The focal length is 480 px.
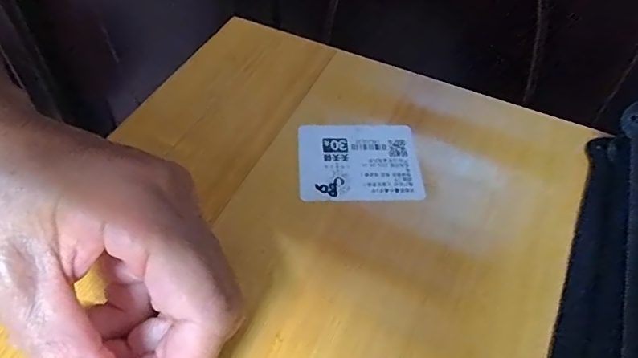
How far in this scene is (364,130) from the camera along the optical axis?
0.849 ft

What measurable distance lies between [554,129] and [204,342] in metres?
0.36

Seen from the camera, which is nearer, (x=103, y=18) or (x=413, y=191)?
(x=413, y=191)

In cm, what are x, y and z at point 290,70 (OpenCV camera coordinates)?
(-2.0, -7.6, 33.9)

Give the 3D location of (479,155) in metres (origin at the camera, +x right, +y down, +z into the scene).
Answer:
(0.156, -0.023, 0.471)

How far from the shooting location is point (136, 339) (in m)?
0.17

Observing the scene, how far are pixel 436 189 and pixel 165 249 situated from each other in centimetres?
42.1

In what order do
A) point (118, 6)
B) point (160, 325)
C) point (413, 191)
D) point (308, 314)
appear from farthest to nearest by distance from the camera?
point (118, 6) → point (413, 191) → point (308, 314) → point (160, 325)

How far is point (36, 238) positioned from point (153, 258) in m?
0.04

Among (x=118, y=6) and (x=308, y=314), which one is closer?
(x=308, y=314)

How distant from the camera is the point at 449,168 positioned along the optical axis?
50.1 cm

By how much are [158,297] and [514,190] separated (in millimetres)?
409

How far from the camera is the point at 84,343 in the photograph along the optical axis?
0.14m

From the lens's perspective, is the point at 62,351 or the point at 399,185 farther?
the point at 399,185

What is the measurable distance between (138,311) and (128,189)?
57 millimetres

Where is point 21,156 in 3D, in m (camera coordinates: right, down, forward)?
(-0.086, -0.006, 0.141)

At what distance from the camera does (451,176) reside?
0.51 m

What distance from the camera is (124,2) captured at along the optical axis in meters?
0.60

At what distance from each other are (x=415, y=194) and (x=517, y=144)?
0.803 ft

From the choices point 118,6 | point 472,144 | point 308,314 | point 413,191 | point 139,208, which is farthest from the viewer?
point 118,6

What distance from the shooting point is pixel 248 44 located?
0.34m

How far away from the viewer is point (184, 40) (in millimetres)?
620

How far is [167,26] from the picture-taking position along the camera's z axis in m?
0.61
